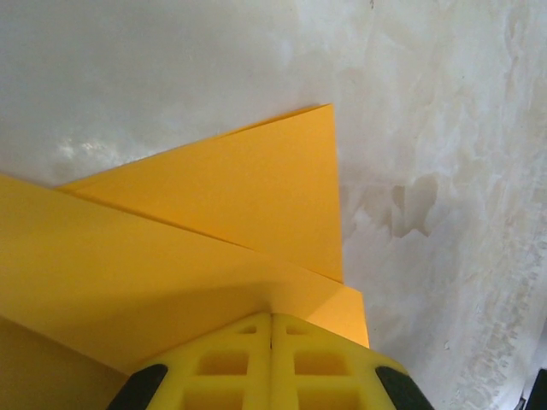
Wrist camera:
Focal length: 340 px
Which one's nearer, pixel <299, 266> or pixel <399, 370>?
pixel <399, 370>
From the camera, how far is pixel <413, 137> (centimetres)?
12.5
What's the 3D distance pixel <532, 292> to pixel <413, 137> (centimetres)?
39.9
